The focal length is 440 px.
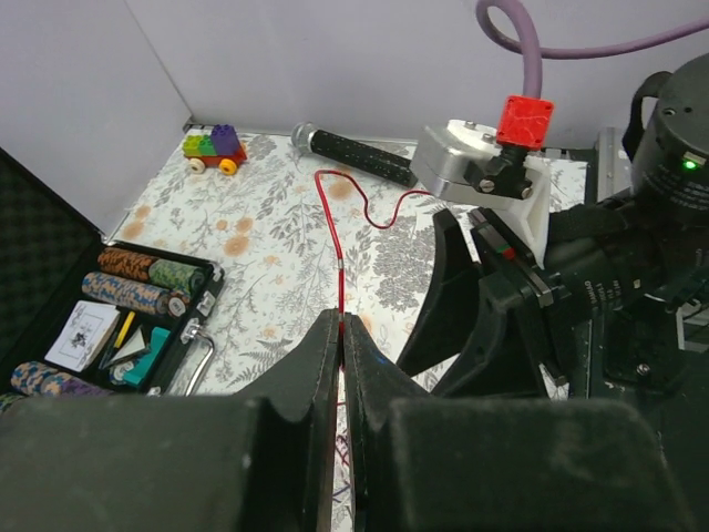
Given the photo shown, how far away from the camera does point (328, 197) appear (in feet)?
2.22

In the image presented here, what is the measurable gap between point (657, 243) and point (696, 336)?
36.1 cm

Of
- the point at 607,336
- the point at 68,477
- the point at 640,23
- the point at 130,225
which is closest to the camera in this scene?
the point at 68,477

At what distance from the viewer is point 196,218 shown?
0.71 meters

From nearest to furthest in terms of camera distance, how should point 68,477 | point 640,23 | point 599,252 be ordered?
point 68,477 → point 599,252 → point 640,23

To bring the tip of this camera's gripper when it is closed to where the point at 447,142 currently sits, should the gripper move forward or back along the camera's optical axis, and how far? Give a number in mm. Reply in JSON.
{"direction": "forward", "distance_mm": 31}

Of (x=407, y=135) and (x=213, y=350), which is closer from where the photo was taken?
(x=213, y=350)

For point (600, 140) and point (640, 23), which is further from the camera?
point (600, 140)

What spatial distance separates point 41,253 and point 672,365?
787 millimetres

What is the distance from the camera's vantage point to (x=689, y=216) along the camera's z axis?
0.19 m

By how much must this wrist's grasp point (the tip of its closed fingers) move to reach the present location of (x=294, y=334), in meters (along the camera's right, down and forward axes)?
(-0.065, 0.064, 0.408)

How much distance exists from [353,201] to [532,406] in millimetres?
641

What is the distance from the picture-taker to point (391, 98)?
2.297 feet

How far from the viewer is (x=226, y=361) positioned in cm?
55.3

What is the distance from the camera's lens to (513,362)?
219mm

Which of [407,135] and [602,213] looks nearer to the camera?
[602,213]

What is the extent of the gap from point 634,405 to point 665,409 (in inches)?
1.07

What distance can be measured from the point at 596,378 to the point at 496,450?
509 mm

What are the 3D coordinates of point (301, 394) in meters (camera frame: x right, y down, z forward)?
(-0.008, 0.022, 0.079)

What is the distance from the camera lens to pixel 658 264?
21.3 cm

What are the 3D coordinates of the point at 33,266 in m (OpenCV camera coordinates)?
(-0.429, -0.005, 0.591)

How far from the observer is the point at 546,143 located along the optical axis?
68.2cm

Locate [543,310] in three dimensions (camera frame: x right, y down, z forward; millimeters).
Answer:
(93, 19, 203)

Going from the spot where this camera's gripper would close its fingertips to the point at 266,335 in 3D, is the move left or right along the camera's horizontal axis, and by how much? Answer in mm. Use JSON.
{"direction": "left", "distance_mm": 102}

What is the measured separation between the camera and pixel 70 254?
633 mm

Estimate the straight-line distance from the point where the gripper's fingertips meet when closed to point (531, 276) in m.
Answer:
0.10

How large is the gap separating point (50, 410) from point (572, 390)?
1.685 ft
